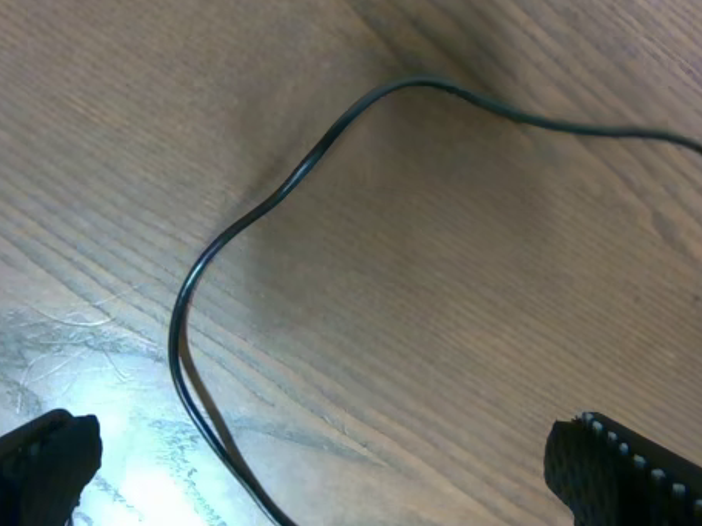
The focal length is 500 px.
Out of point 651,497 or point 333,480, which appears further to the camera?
point 333,480

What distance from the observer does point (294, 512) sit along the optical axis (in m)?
0.243

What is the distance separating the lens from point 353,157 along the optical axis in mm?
251

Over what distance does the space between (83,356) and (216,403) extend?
0.065m

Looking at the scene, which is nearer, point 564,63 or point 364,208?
point 364,208

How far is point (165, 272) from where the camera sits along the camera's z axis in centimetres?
23.1

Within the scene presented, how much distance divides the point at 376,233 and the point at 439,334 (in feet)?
0.202

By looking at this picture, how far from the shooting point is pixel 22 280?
0.218m

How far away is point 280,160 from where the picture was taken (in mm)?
243

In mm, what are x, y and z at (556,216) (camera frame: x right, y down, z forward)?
(110, -25, 274)

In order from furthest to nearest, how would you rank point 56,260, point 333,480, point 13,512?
point 333,480, point 56,260, point 13,512

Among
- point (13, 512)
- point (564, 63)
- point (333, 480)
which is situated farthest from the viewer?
point (564, 63)

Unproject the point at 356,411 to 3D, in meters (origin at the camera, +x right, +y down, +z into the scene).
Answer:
(0.002, 0.074, 0.250)

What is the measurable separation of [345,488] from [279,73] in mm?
208

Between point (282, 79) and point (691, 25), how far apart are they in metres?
0.238

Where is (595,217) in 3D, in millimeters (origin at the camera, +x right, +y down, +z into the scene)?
(133, -25, 279)

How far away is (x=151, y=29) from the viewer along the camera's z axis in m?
0.230

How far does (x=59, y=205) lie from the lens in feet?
0.725

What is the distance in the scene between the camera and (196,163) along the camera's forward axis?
234mm

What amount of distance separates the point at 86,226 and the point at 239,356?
0.304ft

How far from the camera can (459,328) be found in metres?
0.262

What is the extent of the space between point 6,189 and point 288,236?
0.129 meters

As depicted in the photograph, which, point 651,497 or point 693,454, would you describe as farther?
point 693,454
